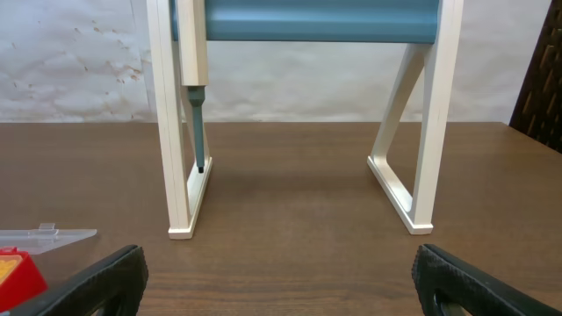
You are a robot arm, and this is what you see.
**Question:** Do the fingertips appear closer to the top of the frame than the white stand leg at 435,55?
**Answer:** no

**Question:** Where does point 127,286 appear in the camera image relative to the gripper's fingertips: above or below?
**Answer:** below

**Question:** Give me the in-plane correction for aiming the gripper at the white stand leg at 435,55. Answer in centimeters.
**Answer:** 15.4 cm to the right, then 3.0 cm up

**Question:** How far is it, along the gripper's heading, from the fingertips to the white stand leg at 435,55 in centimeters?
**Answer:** 23.3 cm

